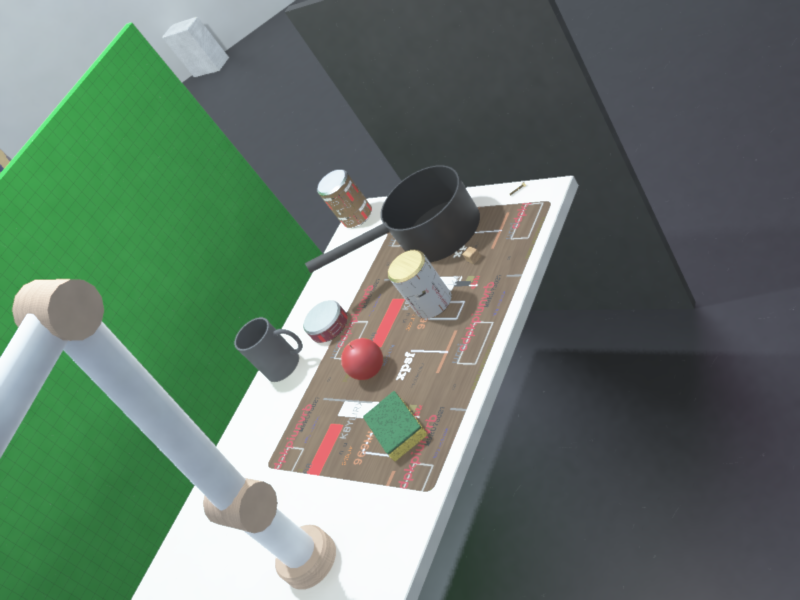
**Question:** Which of these is closer to the viewer: the pot @ column 415, row 210 or pixel column 300, row 586?
**Answer:** pixel column 300, row 586

**Question:** Next: depth of pixel column 616, row 447 minus depth of the can @ column 325, row 321.
**Answer:** 0.28 m

**Question:** Checking: how far is the can @ column 325, row 321 from the pot @ column 415, row 210?
**Answer:** 0.30 m

**Question:** Compare the depth of pixel column 322, row 303 and pixel column 598, row 298; which is closer to the camera?
**Answer:** pixel column 322, row 303

**Question:** How far is pixel column 616, row 447 to pixel column 463, row 225?
**Answer:** 0.66 m

**Question:** Now find how far pixel column 322, row 303 is from pixel column 300, row 586.
**Answer:** 0.58 m

**Question:** How far does pixel column 365, row 219 lie from the point of view of this shot?
**Answer:** 1.93 m

